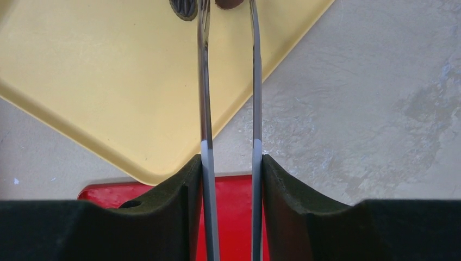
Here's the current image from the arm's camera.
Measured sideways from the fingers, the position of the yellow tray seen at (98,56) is 5 inches to the left.
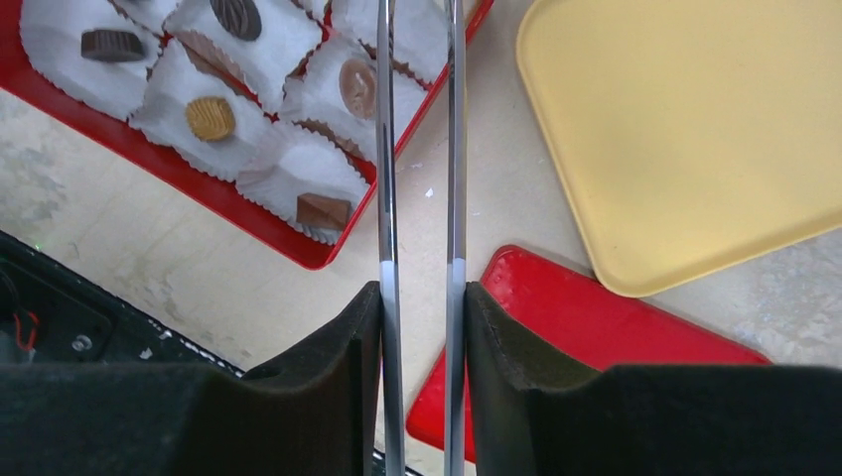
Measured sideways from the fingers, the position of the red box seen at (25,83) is 9 inches to the left.
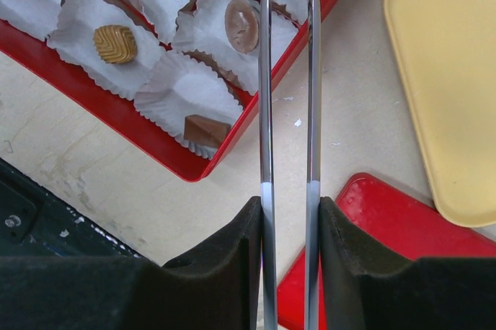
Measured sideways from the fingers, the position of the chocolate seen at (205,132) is 3 inches to the left.
